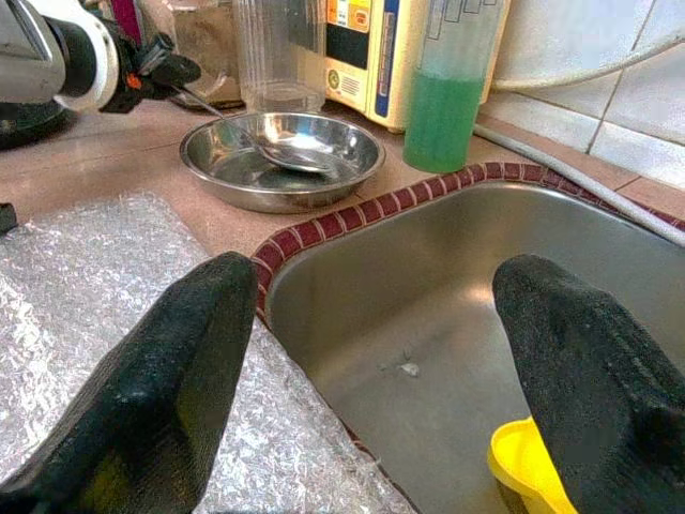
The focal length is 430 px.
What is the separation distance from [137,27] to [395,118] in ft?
1.086

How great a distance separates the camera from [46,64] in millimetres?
251

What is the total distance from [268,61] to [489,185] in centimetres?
25.3

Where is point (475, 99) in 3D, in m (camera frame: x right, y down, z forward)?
(0.111, -0.128, 0.357)

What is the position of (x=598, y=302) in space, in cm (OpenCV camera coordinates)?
(4.3, 0.8, 7.1)

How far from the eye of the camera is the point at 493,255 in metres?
0.439

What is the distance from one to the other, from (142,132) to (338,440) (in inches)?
15.70

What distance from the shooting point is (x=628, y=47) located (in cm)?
39.3

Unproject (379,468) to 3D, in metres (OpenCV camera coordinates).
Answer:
(0.013, 0.075, 0.148)

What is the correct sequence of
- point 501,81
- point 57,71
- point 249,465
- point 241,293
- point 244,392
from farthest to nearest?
point 501,81 > point 57,71 > point 244,392 > point 249,465 > point 241,293

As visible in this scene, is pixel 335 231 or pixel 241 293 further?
pixel 335 231

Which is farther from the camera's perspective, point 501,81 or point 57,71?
point 501,81

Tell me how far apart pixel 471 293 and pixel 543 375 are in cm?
39.1

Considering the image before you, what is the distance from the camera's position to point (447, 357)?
0.415 meters

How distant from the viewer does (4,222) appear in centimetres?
27.3

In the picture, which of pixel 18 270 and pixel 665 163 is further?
pixel 665 163

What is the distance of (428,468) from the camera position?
13.04 inches

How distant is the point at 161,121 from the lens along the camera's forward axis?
0.465 meters

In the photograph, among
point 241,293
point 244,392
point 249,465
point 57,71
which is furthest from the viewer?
point 57,71

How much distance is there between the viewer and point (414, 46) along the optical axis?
0.363 m

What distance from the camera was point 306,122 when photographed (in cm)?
40.2

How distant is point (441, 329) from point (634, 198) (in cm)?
21.0

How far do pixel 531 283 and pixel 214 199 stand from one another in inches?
11.27
